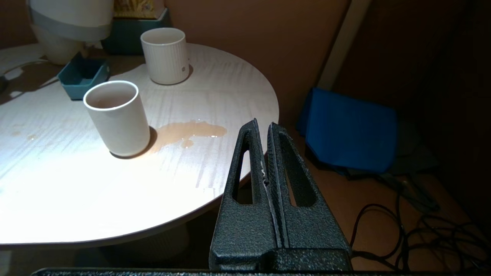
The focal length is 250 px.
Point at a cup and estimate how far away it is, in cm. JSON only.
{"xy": [166, 56], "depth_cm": 50.5}
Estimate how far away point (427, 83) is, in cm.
74.4
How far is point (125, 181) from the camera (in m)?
0.356
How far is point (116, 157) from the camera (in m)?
0.390
